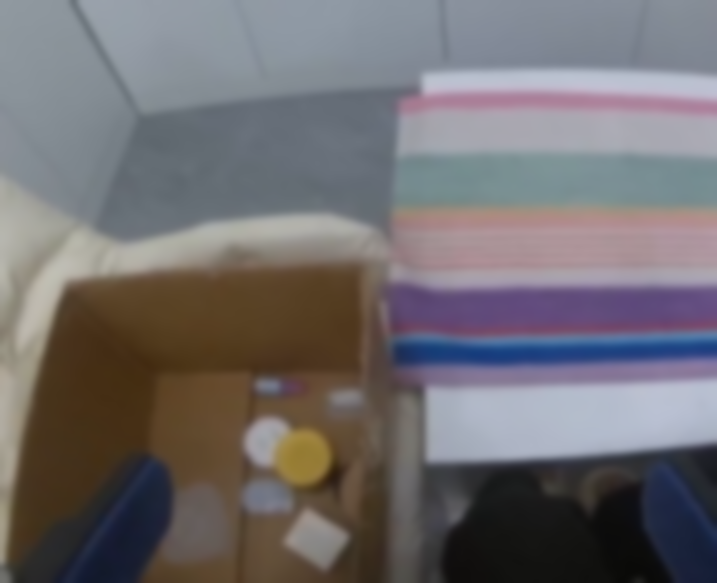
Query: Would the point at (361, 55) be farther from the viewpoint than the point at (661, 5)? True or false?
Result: True
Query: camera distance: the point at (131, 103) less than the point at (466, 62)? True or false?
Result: False
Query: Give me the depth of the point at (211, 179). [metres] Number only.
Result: 1.39
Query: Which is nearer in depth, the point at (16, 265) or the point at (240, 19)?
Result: point at (16, 265)
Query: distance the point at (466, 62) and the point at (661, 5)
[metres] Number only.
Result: 0.51
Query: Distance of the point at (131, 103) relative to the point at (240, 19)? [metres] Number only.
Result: 0.48
